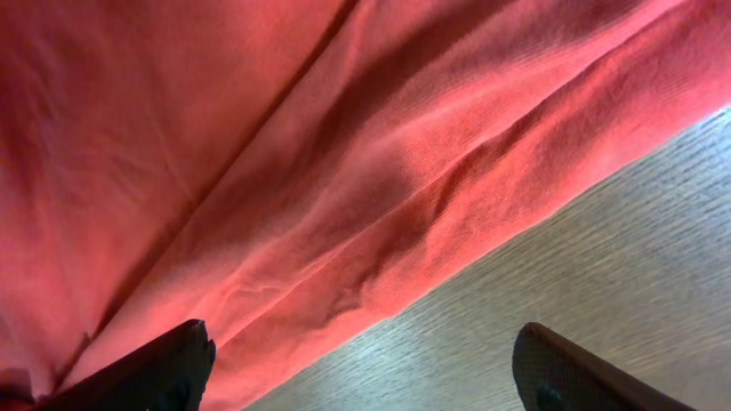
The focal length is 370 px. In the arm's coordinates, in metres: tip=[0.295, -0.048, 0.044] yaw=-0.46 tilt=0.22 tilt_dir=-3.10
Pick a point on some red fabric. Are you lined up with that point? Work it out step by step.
Red fabric: pixel (275, 154)
Spot straight below the gripper: (387, 237)
Error right in the image ≈ -0.038 m
Error up in the image ≈ 0.030 m
Image right, in the arm's axes = (cos(yaw), sin(yaw)) = (cos(-0.46), sin(-0.46)) = (0.896, -0.444)
Image up, in the arm's axes = (-sin(yaw), cos(yaw)) = (0.444, 0.896)
Move = error right × image right + error up × image up = -0.038 × (0.896, -0.444) + 0.030 × (0.444, 0.896) = (-0.021, 0.044) m
Goal = tip + move = (0.295, -0.048) + (-0.021, 0.044) = (0.274, -0.004) m
Distance to move = √((-0.021)² + 0.044²) = 0.049 m
Lined up (within 0.02 m)? 0.049 ≥ 0.02, so no
